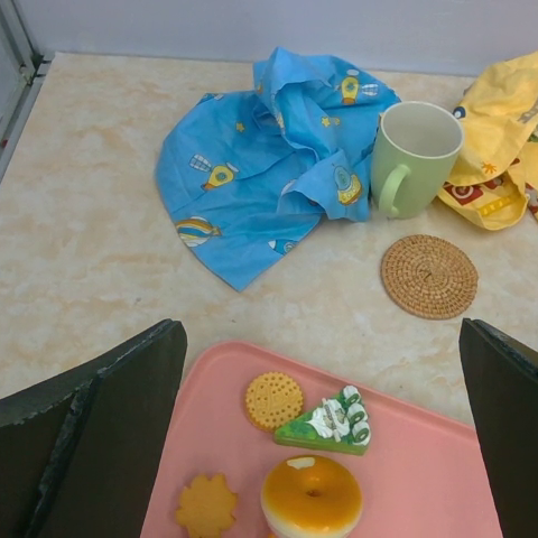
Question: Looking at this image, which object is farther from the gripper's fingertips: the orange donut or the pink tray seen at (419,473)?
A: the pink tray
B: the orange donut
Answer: A

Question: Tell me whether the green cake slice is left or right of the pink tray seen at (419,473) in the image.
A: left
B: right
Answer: A

